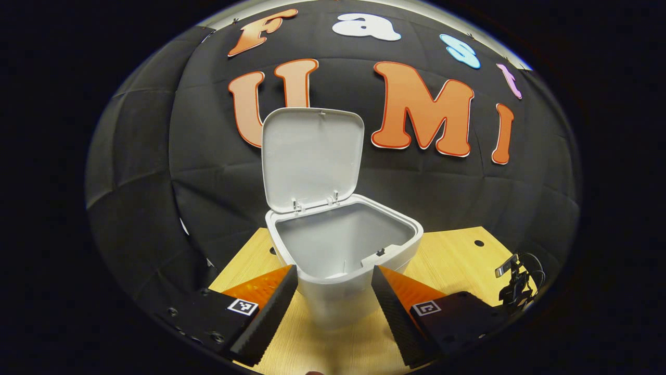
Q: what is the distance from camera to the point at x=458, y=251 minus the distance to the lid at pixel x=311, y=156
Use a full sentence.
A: Subtracting the depth of the lid at pixel x=311, y=156 from that of the point at x=458, y=251 gives 18 centimeters.
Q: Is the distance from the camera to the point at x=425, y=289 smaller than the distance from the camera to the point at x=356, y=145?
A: Yes
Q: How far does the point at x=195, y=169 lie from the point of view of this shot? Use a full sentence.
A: The distance from the camera to the point at x=195, y=169 is 46 centimeters.
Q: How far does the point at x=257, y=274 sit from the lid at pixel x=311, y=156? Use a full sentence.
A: The lid at pixel x=311, y=156 and the point at x=257, y=274 sit about 46 centimeters from each other.
